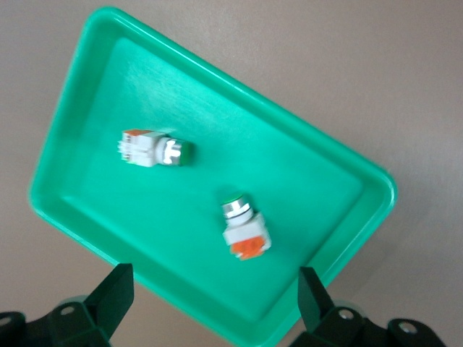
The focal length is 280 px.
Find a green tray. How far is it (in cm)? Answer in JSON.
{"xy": [153, 218], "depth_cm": 33.0}
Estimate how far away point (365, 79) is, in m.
0.25
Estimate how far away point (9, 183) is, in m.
0.36
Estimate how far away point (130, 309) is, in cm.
37.1
